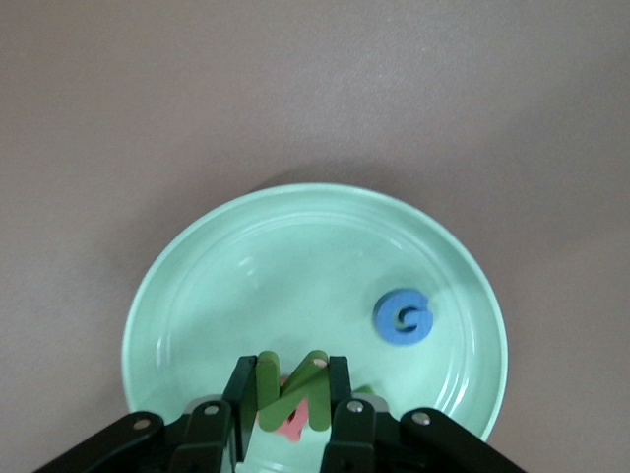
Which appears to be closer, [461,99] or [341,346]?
[461,99]

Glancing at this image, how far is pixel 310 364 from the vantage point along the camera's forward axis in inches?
5.83

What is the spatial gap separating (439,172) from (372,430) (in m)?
0.138

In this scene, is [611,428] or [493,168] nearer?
[493,168]

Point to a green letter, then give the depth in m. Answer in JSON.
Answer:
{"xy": [289, 389], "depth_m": 0.151}

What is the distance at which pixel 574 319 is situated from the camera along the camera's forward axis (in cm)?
21.7

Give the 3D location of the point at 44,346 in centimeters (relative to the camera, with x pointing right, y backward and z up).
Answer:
(-16.0, -22.1, -6.4)

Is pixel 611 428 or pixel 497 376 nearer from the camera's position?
pixel 497 376

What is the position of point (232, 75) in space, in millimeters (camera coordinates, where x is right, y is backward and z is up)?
(-43, -191, 82)

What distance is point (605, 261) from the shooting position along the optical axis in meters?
0.210

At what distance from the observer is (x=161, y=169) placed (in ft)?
0.659

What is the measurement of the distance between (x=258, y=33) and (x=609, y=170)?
196mm

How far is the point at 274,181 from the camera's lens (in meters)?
0.202

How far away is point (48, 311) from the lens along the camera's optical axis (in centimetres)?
21.7

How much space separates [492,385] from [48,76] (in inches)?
10.98

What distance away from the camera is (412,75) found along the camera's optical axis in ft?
0.626

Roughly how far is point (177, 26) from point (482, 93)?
0.513 ft

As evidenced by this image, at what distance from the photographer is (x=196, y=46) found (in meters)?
0.188
